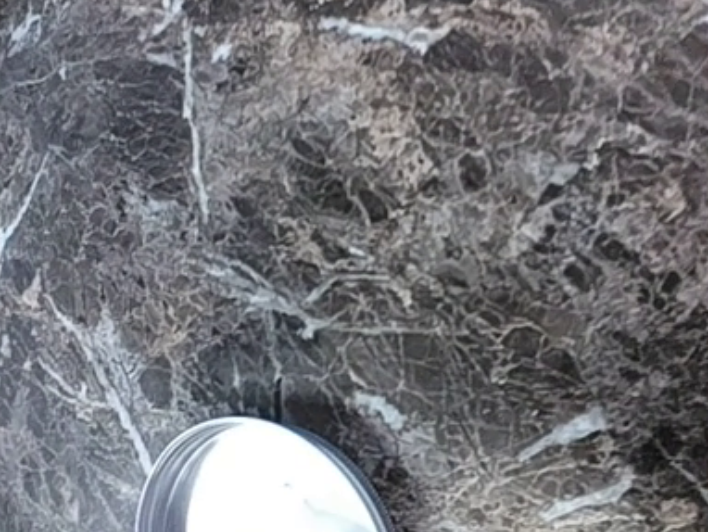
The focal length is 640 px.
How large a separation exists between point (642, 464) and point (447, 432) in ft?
0.161

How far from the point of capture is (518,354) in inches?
5.91

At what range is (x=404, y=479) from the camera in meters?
0.157

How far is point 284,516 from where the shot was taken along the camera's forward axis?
17.0cm

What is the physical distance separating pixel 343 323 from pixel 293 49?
0.093 metres

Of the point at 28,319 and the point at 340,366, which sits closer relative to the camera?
the point at 340,366

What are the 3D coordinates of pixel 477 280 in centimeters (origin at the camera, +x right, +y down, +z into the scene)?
(3.1, 0.4, 15.9)

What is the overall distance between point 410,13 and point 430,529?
0.148 m

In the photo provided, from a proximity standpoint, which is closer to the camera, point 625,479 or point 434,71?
point 625,479

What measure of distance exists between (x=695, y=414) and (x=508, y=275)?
57mm

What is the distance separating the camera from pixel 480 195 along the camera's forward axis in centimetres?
16.2

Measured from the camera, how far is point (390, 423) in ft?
0.532

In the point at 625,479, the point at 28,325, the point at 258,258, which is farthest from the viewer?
the point at 28,325

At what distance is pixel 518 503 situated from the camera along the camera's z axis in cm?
14.3

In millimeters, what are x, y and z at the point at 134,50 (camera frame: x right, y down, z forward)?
(-91, -88, 241)

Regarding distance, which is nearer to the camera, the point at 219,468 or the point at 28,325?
the point at 219,468

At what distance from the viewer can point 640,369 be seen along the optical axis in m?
0.136

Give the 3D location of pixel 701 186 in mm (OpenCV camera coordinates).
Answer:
(83, -19, 136)

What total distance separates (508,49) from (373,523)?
5.19 inches

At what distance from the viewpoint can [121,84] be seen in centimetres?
24.1

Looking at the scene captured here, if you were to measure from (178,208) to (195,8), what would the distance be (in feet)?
0.271

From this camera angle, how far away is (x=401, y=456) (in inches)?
6.25

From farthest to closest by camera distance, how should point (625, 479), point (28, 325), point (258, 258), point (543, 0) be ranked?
point (28, 325) → point (258, 258) → point (543, 0) → point (625, 479)
